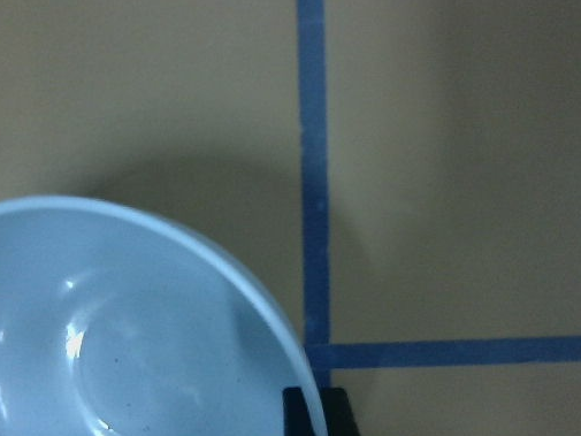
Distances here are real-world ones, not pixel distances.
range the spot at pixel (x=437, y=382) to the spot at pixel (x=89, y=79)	179 millimetres
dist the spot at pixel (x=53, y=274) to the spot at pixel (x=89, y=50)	88 millimetres
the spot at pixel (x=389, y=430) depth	213 millimetres
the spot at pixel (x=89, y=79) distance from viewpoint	203 millimetres
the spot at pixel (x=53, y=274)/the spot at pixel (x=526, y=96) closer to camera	The spot at pixel (x=53, y=274)
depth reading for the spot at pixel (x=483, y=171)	202 millimetres
